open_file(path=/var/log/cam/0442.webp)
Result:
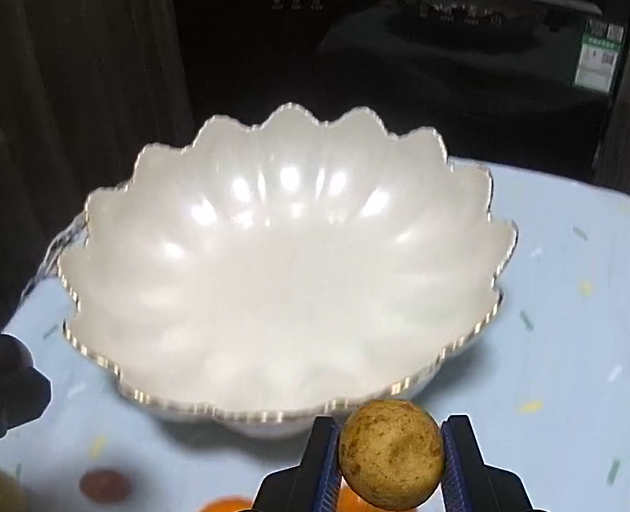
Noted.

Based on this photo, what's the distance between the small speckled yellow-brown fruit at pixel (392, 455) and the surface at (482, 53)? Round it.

Around 21 in

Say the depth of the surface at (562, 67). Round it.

Around 19 in

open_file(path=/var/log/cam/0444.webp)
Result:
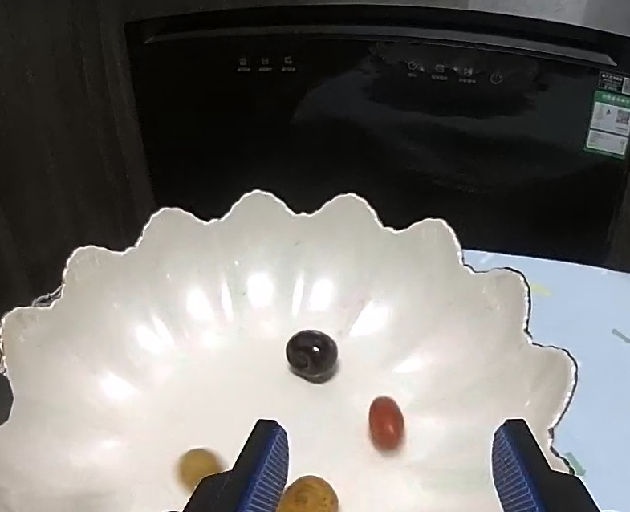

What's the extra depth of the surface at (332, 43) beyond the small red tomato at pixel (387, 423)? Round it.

Around 9 in

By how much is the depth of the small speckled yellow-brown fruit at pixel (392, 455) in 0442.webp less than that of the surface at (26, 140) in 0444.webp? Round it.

16 in

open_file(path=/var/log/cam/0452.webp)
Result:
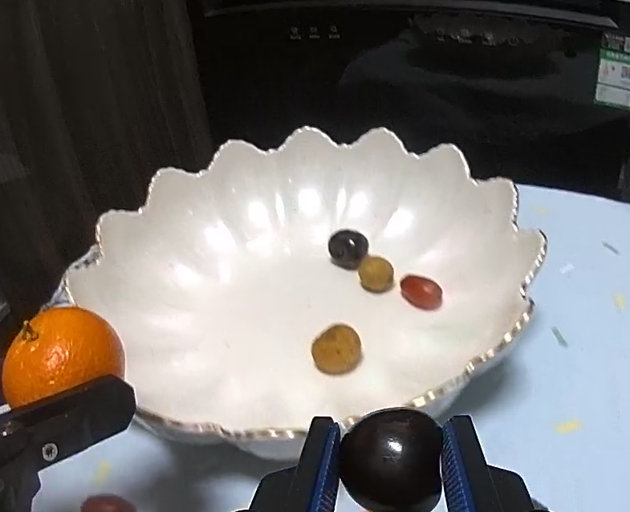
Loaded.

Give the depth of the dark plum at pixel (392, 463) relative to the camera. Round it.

Around 4 in

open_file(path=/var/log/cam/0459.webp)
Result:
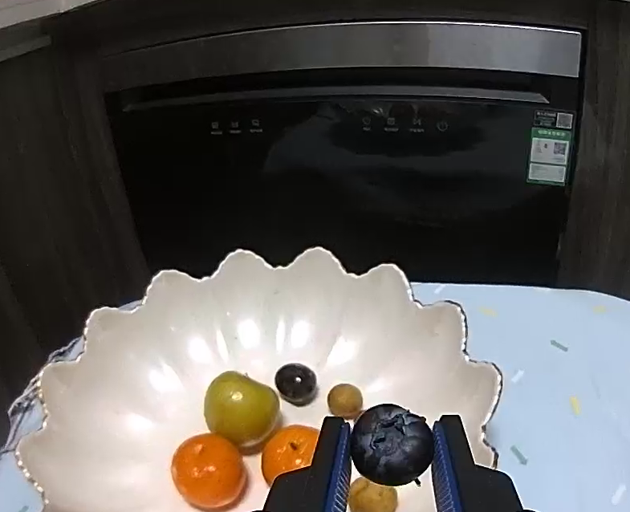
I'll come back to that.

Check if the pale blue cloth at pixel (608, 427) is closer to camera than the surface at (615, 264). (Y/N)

Y

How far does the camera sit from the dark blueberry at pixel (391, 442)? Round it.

Around 4 in

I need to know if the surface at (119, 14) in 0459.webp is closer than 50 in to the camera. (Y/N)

Y

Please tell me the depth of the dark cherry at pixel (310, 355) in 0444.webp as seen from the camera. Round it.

Around 10 in

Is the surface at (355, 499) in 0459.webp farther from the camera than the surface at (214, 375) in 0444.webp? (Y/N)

N

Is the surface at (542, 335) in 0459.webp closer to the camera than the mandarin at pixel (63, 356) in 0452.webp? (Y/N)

N

